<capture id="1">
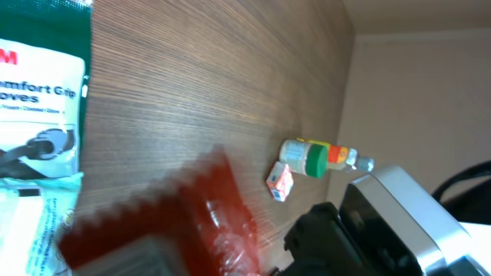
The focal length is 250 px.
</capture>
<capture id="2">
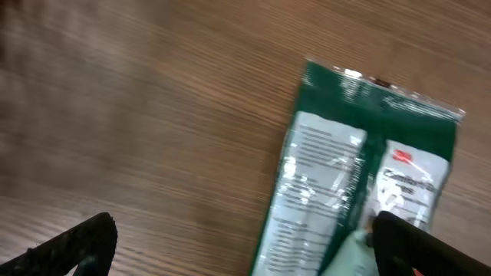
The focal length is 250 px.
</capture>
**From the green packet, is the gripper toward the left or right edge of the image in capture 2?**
Left.

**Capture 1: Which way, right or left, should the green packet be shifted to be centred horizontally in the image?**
Right.

